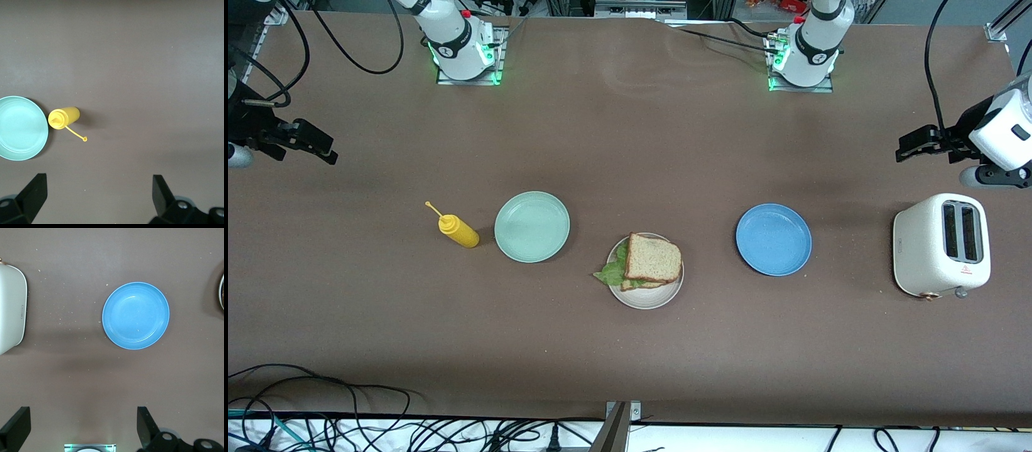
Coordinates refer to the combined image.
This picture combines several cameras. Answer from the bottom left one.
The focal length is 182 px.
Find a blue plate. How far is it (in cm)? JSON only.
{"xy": [136, 315], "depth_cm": 54.6}
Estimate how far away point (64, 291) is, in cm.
52.8
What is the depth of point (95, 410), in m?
0.639
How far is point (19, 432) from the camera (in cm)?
12.9
